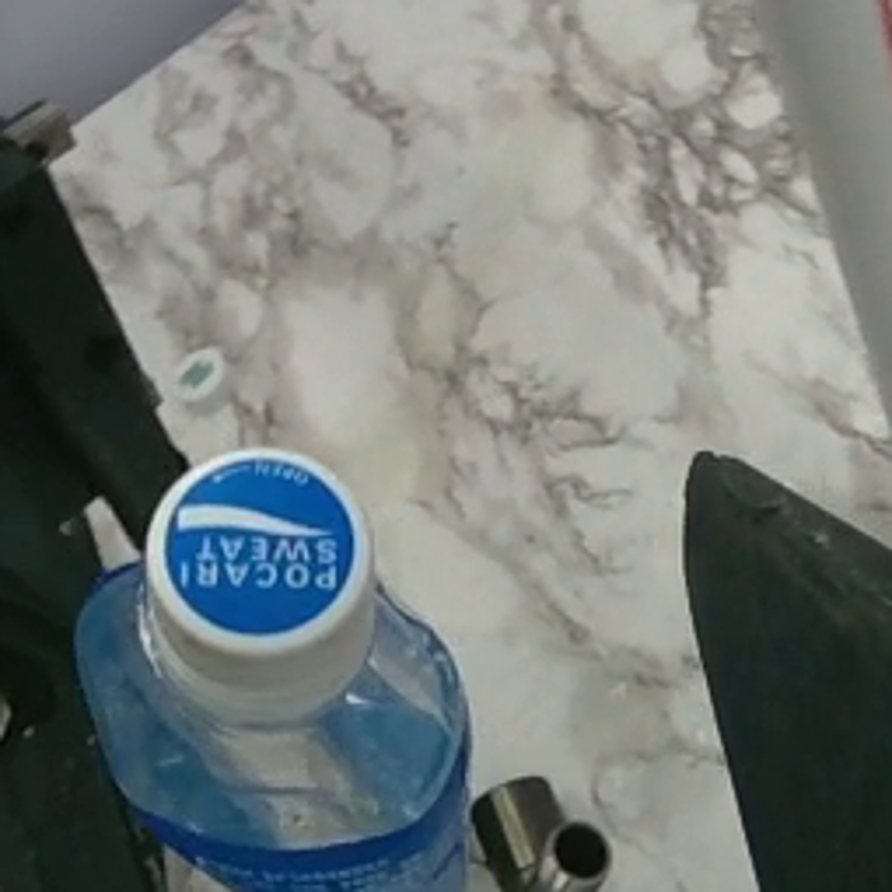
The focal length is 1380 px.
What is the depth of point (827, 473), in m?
0.502
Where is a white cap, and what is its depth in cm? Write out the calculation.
Position in the image: (257, 550)
Edge pixels: (245, 449), (275, 716)
Size in pixels = √((275 - 245)² + (716 - 449)²) = 269 px
True size ≈ 3.5 cm
Distance = focal length × true size / size in pixels = 1380 × 3.5 / 269 = 18.0 cm
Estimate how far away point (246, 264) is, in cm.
69.9
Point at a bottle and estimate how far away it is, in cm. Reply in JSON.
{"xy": [278, 715], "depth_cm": 18.1}
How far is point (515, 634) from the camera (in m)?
0.524
